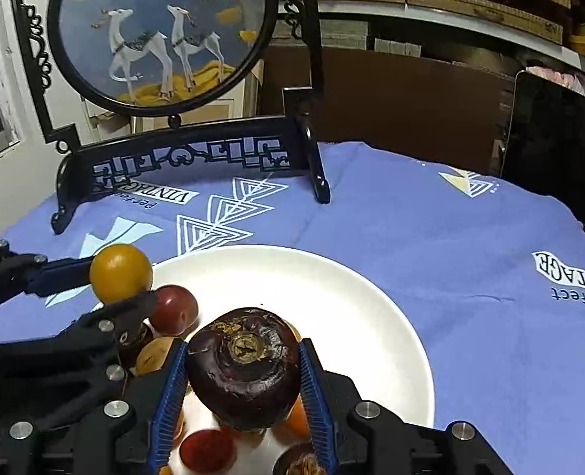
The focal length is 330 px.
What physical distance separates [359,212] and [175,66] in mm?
297

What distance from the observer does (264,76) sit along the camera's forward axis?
1.104 m

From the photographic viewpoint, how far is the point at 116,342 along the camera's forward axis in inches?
4.69

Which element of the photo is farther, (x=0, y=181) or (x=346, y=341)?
(x=0, y=181)

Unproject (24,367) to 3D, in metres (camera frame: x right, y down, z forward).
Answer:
(-0.093, 0.045, 0.080)

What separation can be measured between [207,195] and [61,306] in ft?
0.792

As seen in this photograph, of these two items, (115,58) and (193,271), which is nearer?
(193,271)

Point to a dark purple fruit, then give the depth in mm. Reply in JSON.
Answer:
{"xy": [244, 362], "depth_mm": 101}

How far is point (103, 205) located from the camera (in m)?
0.425

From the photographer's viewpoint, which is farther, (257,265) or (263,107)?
(263,107)

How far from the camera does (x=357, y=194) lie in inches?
17.12

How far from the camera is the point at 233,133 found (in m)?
0.431

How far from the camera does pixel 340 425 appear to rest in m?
0.072

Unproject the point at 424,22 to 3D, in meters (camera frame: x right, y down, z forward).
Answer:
(0.462, -0.708, 0.850)

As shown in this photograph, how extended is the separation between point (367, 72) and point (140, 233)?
2.996ft

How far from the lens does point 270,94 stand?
113.1 cm

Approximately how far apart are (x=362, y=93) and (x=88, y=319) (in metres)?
1.077

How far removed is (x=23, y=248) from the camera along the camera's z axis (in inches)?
13.79
